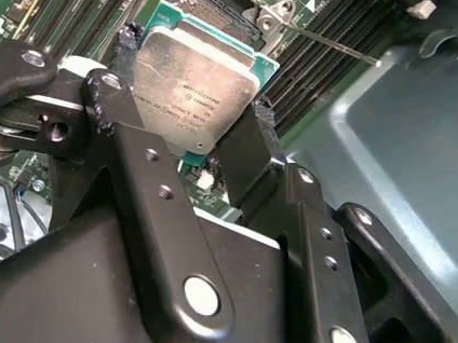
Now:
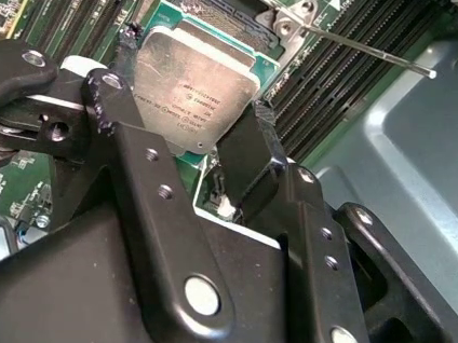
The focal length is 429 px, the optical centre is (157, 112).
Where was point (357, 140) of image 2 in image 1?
[323, 128]
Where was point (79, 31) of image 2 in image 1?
[88, 13]
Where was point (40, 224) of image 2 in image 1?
[36, 188]
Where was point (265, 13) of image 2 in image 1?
[250, 9]
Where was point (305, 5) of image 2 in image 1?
[285, 6]
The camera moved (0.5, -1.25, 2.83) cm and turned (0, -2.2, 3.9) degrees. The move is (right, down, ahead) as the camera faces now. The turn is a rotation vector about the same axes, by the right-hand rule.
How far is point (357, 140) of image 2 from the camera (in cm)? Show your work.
Same point in image 1: (323, 128)
Lens distortion: small
Without the rotation = (323, 128) rotated by (0, 2.2, -3.9) degrees = (343, 116)
Parallax in y = 116 − 140 = -24 px
Pixels from centre = 116 − 112 = 4 px
Depth = (focal length × move down − pixels from centre × move ahead) ÷ parallax = (429 × (-1.25) − 4 × 2.83) ÷ (-24) = (-536.25 − 11.32) ÷ (-24) = -547.57 ÷ (-24) = 22.8 cm
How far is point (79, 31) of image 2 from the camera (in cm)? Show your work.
Same point in image 1: (88, 13)
Lens distortion: small
Without the rotation = (88, 13) rotated by (0, 2.2, -3.9) degrees = (98, 18)
Parallax in x = 98 − 79 = 19 px
Pixels from centre = 98 − 157 = -59 px
Depth = (focal length × move right − pixels from centre × move ahead) ÷ parallax = (429 × 0.5 − (-59) × 2.83) ÷ 19 = (214.5 − (-166.97)) ÷ 19 = 381.47 ÷ 19 = 20.1 cm
